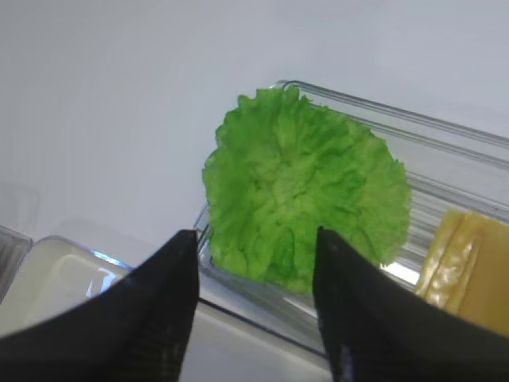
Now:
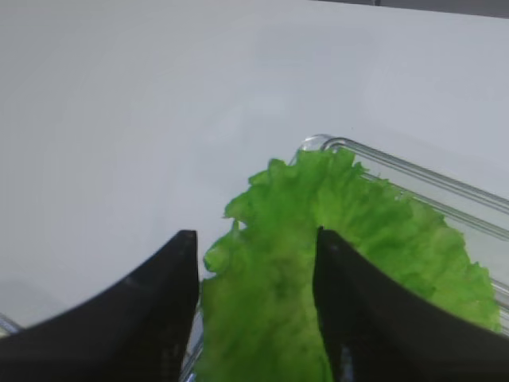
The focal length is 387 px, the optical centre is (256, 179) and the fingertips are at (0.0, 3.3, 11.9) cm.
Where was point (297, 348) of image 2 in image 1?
[273, 223]
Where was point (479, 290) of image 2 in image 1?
[397, 178]
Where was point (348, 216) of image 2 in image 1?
[301, 134]
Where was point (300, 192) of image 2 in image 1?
[263, 118]
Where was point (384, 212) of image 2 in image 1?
[327, 129]
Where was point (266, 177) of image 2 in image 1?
[239, 109]
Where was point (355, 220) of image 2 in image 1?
[306, 137]
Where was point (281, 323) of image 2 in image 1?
[260, 205]
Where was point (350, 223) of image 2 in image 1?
[303, 139]
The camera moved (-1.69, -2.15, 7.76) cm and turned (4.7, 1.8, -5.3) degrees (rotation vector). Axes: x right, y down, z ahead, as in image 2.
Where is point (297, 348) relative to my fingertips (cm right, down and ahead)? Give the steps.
Match in image 1: (273, 223)
Lens distortion: small
Without the rotation = (273, 223) rotated by (-4.7, -1.8, 5.3) degrees = (255, 256)
Shift in y = 256 − 348 = -92 px
Pixels from centre = 256 − 179 = 77 px
Depth = (focal length × move down − pixels from centre × move ahead) / shift = (387 × (-2.15) − 77 × 7.76) / (-92) = (-832.05 − 597.52) / (-92) = -1429.57 / (-92) = 15.5 cm
Right of the camera = (x − centre x) × depth / focal length = (297 − 256) × 15.5 / 387 = 1.6 cm
Down from the camera = (y − centre y) × depth / focal length = (348 − 179) × 15.5 / 387 = 6.8 cm
Offset = (right, down, depth) − fingertips = (1.6, 6.8, 15.5) − (0.0, 3.3, 11.9) = (1.6, 3.5, 3.6) cm
Would the fingertips close on that exact spot? no
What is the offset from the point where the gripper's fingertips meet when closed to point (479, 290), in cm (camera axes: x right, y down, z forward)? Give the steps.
Match in image 1: (397, 178)
Lens distortion: small
Without the rotation = (397, 178) rotated by (-4.7, -1.8, 5.3) degrees = (382, 222)
Shift in x = 382 − 479 = -97 px
Pixels from centre = 382 − 256 = 126 px
Depth = (focal length × move right − pixels from centre × move ahead) / shift = (387 × (-1.69) − 126 × 7.76) / (-97) = (-654.03 − 977.76) / (-97) = -1631.79 / (-97) = 16.8 cm
Right of the camera ≈ 9.5 cm
Down from the camera ≈ 4.8 cm
Offset = (right, down, depth) − fingertips = (9.5, 4.8, 16.8) − (0.0, 3.3, 11.9) = (9.5, 1.5, 4.9) cm
Would the fingertips close on that exact spot? no
